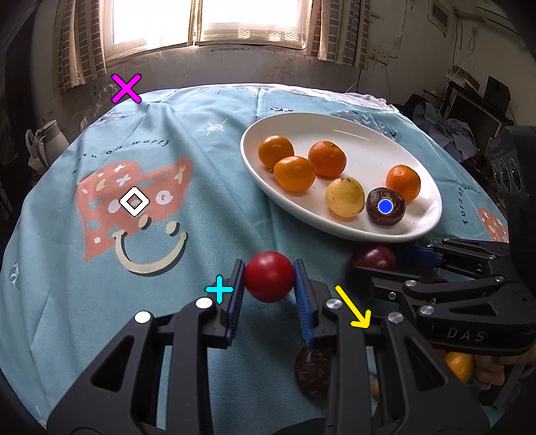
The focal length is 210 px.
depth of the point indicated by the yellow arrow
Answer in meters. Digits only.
0.066
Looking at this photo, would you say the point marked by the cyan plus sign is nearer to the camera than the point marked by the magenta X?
yes
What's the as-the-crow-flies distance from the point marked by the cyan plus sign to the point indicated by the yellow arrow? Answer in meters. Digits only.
0.068
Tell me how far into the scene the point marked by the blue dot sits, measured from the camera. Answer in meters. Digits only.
0.172
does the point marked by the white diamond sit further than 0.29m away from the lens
no
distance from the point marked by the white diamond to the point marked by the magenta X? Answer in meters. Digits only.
1.013
